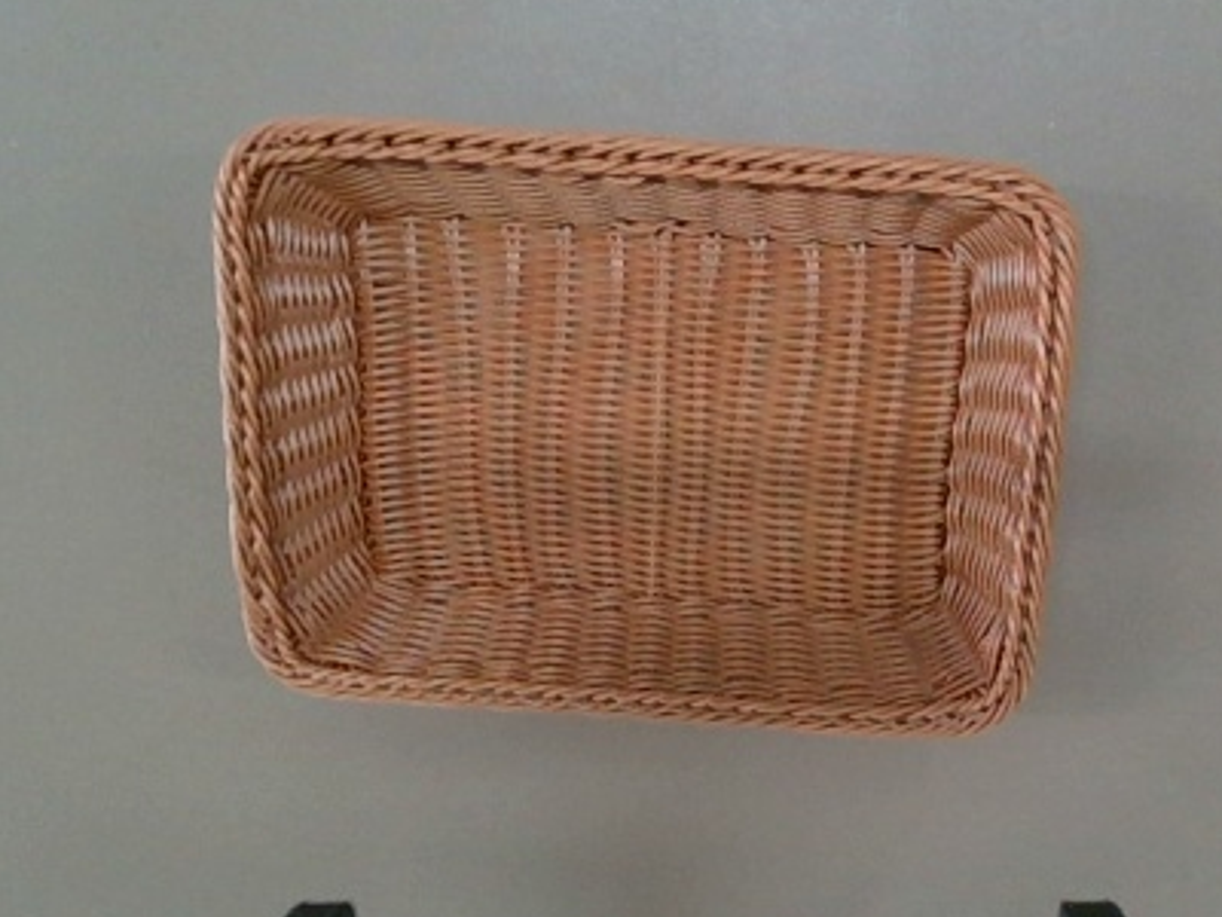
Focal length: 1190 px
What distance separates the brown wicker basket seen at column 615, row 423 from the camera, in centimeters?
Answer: 55.1 centimeters
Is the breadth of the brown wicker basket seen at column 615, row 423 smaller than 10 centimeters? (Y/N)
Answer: N
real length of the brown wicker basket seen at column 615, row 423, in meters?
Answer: 0.344 meters
